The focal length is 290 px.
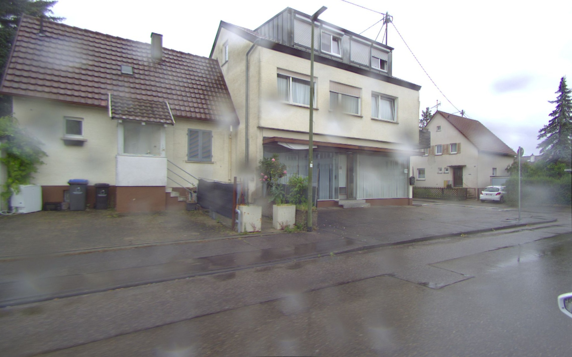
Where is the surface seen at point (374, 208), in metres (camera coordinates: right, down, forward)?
(3.92, 1.24, 13.31)

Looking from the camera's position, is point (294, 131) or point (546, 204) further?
point (546, 204)

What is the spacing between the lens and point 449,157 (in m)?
33.6

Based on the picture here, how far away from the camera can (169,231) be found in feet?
25.1

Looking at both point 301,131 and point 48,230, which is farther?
point 301,131

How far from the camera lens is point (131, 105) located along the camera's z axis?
35.4ft

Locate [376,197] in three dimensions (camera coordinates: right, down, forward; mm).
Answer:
(4823, 859, 15960)

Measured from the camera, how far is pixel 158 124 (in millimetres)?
10867

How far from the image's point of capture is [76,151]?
1053 cm

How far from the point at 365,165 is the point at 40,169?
13923mm

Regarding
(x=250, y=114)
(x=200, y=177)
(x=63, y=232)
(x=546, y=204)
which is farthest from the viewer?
(x=546, y=204)

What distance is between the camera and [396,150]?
625 inches

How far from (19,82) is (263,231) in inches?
370

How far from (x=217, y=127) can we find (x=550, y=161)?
29469mm

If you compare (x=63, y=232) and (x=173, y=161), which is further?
(x=173, y=161)

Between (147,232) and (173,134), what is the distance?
19.5ft

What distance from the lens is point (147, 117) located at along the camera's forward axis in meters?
10.4

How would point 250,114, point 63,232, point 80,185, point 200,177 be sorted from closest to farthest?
point 63,232 < point 80,185 < point 250,114 < point 200,177

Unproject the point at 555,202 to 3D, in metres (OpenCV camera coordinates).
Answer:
(21.53, 1.69, 23.61)

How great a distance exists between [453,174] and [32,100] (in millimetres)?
36088

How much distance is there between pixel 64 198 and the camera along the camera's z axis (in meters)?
10.5

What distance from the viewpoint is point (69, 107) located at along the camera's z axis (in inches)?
410

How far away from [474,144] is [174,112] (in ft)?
102
